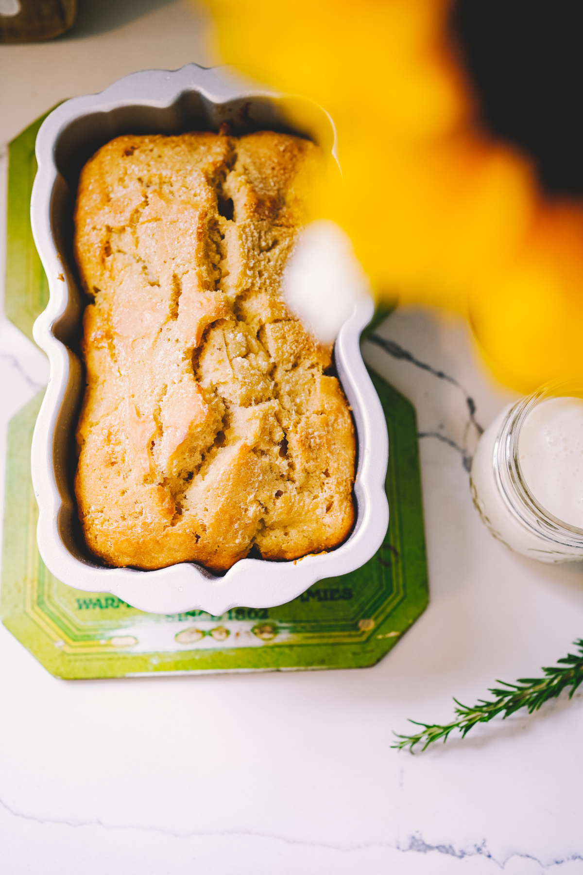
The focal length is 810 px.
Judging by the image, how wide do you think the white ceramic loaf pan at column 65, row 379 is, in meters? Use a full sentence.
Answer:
The breadth of the white ceramic loaf pan at column 65, row 379 is about 0.153 m.
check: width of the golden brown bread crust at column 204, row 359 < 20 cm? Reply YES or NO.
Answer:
YES
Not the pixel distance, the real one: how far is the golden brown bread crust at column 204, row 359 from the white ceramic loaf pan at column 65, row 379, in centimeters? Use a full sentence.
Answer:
Between the golden brown bread crust at column 204, row 359 and the white ceramic loaf pan at column 65, row 379, the distance is 6.5 cm.
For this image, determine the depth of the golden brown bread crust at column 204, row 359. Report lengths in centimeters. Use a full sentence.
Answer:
Looking through the camera, the golden brown bread crust at column 204, row 359 is about 37.3 cm away.
